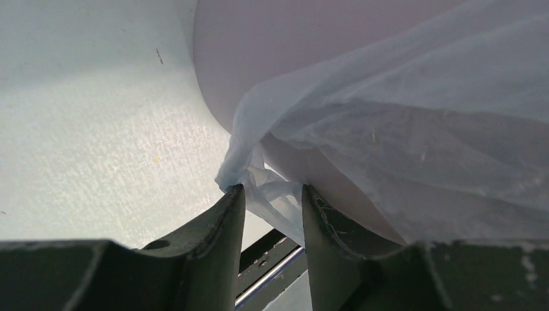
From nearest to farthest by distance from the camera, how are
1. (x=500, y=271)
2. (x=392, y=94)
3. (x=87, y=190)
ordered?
(x=500, y=271) → (x=392, y=94) → (x=87, y=190)

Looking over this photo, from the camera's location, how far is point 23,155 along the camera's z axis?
0.153 m

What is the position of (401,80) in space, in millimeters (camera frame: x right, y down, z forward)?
(46, -28, 101)

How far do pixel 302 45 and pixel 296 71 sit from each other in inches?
0.45

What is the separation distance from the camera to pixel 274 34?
0.428ft

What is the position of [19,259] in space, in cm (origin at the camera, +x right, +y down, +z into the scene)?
(-3.0, 1.2, 3.2)

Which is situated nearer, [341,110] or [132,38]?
[341,110]

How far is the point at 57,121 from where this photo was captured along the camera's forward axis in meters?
0.157

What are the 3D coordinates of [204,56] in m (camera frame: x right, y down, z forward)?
(-0.046, -0.064, 0.178)

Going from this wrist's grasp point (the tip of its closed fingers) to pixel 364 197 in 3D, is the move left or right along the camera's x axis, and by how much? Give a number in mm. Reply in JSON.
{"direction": "right", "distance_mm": 42}

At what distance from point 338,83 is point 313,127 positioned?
23 millimetres

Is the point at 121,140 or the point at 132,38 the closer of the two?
the point at 132,38

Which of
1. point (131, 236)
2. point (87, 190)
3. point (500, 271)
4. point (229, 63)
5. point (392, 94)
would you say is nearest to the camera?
point (500, 271)

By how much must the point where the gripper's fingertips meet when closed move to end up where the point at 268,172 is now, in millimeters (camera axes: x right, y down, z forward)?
(-2, -9, 6)

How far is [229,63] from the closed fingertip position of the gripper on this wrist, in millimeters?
77

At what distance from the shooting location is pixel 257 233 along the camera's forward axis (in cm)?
33.9

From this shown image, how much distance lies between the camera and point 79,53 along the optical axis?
5.94 inches

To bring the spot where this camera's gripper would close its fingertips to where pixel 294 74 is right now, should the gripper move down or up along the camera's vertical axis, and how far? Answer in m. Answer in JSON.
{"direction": "up", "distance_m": 0.056}

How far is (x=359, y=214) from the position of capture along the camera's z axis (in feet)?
0.421

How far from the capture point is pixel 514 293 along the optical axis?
0.030 meters

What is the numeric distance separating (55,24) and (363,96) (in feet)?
0.511

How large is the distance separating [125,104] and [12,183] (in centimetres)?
7.4

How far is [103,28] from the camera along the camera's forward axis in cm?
15.4

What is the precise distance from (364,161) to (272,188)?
0.183ft

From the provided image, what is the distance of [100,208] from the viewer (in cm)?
19.4

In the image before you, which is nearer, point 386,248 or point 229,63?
point 386,248
